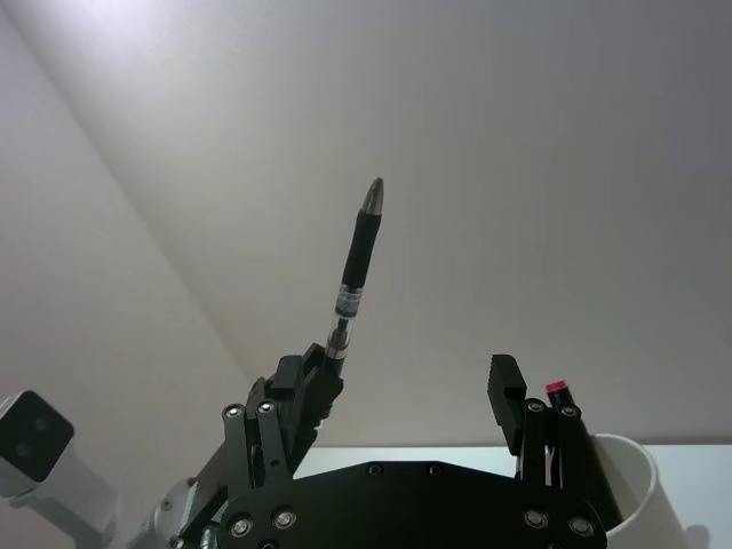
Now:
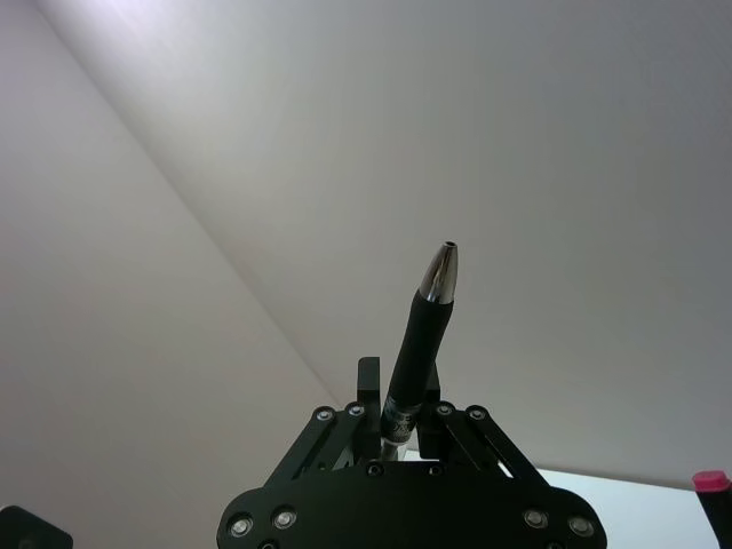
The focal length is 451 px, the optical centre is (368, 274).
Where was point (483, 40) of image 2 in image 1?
[422, 84]
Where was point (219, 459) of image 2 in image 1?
[144, 454]
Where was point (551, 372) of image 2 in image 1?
[461, 354]
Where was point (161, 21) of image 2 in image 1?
[143, 30]
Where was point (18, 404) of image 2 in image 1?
out of view
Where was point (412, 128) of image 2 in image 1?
[363, 145]
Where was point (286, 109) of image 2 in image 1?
[254, 120]
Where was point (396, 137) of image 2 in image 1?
[349, 152]
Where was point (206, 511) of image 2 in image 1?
[125, 507]
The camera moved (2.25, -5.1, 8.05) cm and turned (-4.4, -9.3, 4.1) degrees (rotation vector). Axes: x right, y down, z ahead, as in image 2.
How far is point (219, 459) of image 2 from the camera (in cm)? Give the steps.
Match in image 1: (144, 454)
Lens distortion: small
Corrected for the turn = (144, 454) rotated by (4.4, 9.3, -4.1) degrees = (245, 417)
Parallax in y = 417 − 459 = -42 px
Pixels from centre = 417 − 274 = 143 px
Depth = (focal length × move down − pixels from centre × move ahead) / parallax = (451 × (-5.1) − 143 × 8.05) / (-42) = (-2300.1 − 1151.15) / (-42) = -3451.25 / (-42) = 82.2 cm
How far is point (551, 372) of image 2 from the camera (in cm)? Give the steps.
Match in image 1: (461, 354)
Lens distortion: small
Corrected for the turn = (461, 354) rotated by (4.4, 9.3, -4.1) degrees = (544, 312)
Parallax in y = 312 − 372 = -60 px
Pixels from centre = 312 − 274 = 38 px
Depth = (focal length × move down − pixels from centre × move ahead) / parallax = (451 × (-5.1) − 38 × 8.05) / (-60) = (-2300.1 − 305.9) / (-60) = -2606 / (-60) = 43.4 cm
